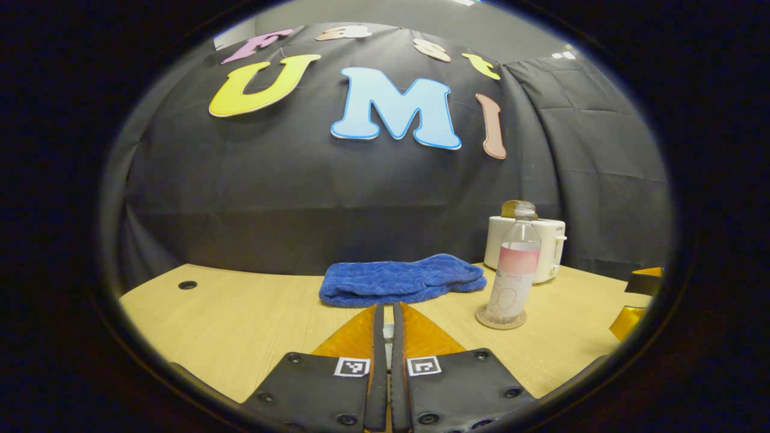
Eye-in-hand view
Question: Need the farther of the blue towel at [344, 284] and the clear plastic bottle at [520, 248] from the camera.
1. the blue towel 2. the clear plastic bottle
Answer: 1.

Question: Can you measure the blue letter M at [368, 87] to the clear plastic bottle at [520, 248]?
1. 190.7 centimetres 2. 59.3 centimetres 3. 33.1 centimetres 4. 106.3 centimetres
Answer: 2.

